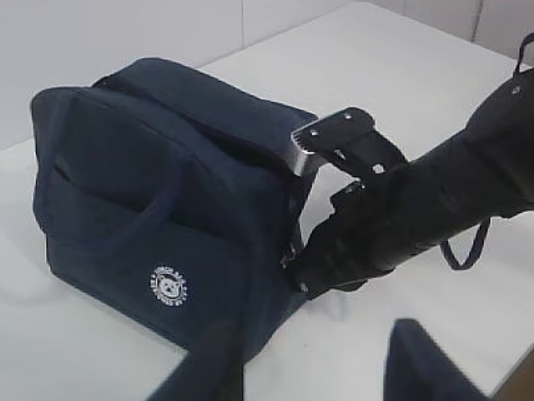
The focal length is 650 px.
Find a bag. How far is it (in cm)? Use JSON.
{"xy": [171, 199], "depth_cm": 43.7}
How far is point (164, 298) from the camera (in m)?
0.49
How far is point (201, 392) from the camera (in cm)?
9.0
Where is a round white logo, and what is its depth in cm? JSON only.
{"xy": [167, 282], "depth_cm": 48.4}
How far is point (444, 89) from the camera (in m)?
0.88
